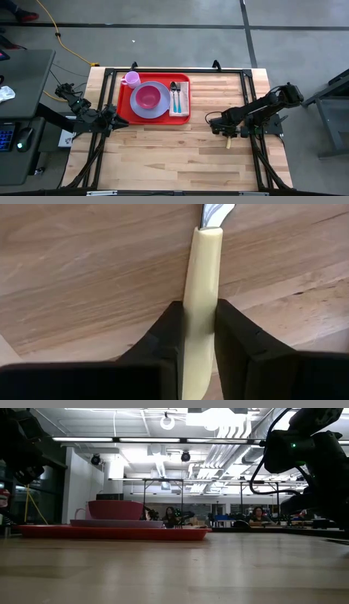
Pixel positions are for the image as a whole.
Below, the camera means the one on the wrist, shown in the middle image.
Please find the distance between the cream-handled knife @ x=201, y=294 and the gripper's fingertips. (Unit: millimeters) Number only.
24
